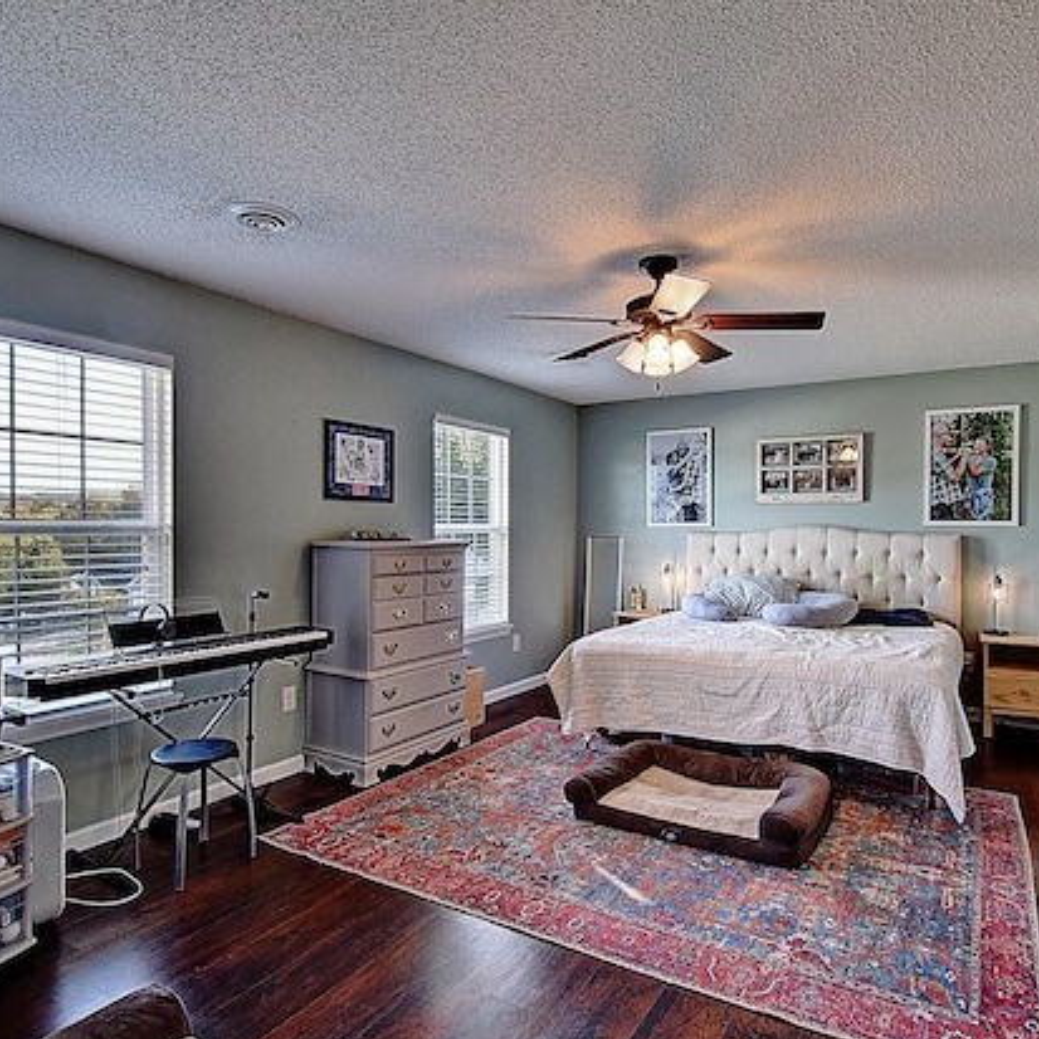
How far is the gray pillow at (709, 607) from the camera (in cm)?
516.4
